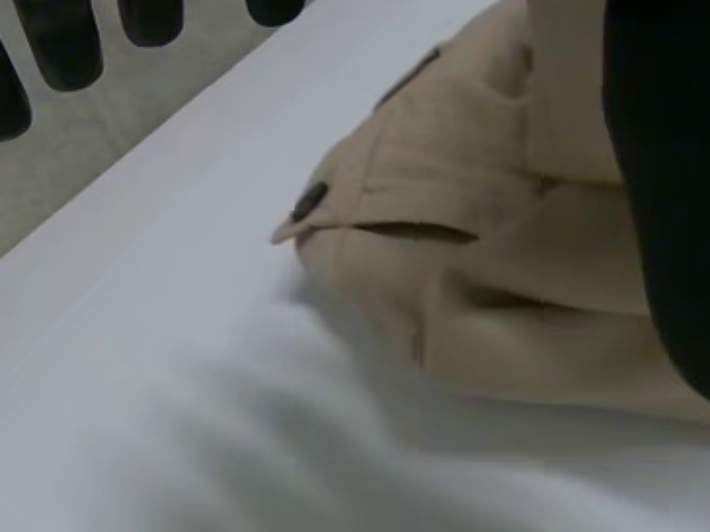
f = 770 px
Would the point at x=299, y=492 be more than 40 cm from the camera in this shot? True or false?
false
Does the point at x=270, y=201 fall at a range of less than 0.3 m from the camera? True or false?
false
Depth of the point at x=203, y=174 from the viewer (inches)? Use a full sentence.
In this image, the depth of the point at x=203, y=174 is roughly 19.0 in.
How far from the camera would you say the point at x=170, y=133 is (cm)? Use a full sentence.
The range from the camera to the point at x=170, y=133 is 59.7 cm.
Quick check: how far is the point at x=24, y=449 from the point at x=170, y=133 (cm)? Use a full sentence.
The point at x=24, y=449 and the point at x=170, y=133 sit about 33.5 cm from each other.
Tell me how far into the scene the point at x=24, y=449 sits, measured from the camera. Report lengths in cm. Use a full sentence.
From the lens, the point at x=24, y=449 is about 31.6 cm away.
